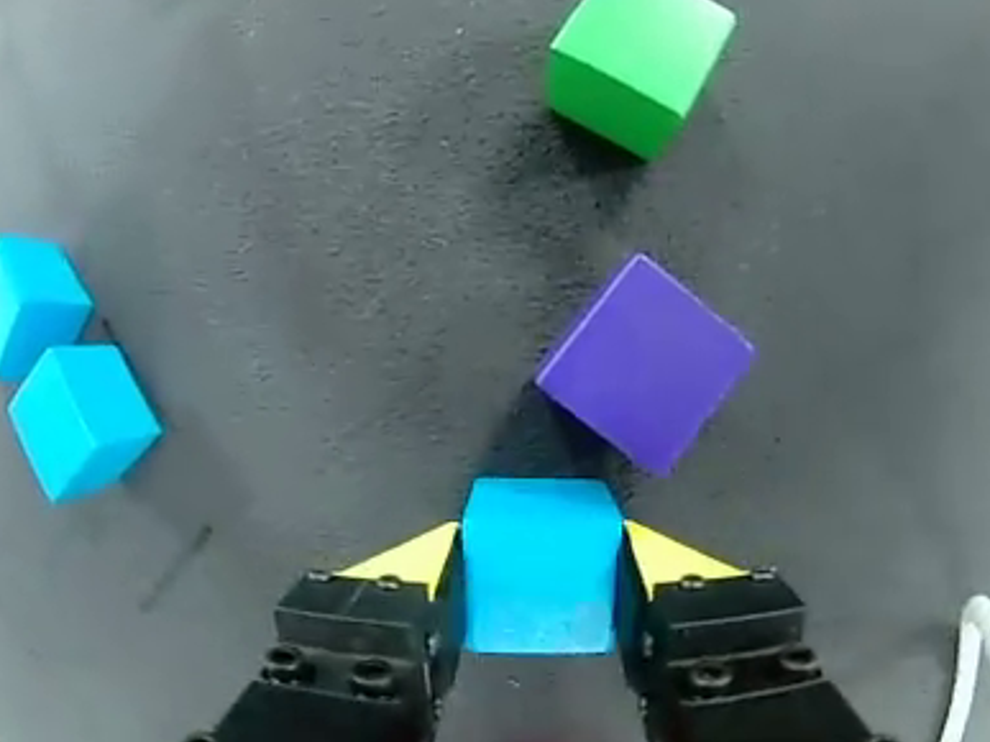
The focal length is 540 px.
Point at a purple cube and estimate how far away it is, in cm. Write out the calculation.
Pixel: (645, 367)
Opposite edges: (595, 431), (701, 300)
Size in pixels = √((701 - 595)² + (431 - 300)²) = 169 px
True size ≈ 3.0 cm
Distance = focal length · true size / size in pixels = 540 · 3.0 / 169 = 9.6 cm
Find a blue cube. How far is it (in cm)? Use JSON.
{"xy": [538, 564], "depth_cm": 9.5}
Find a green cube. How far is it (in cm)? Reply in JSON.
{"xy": [640, 52], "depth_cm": 9.5}
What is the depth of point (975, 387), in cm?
12.6
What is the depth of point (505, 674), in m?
0.122
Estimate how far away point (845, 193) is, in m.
0.126
